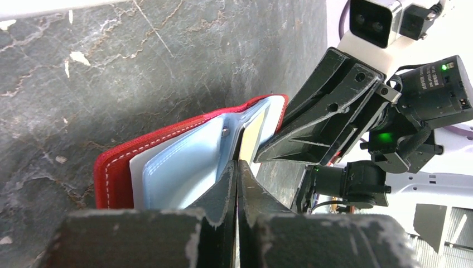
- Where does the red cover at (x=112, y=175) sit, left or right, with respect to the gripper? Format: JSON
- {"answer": "left"}
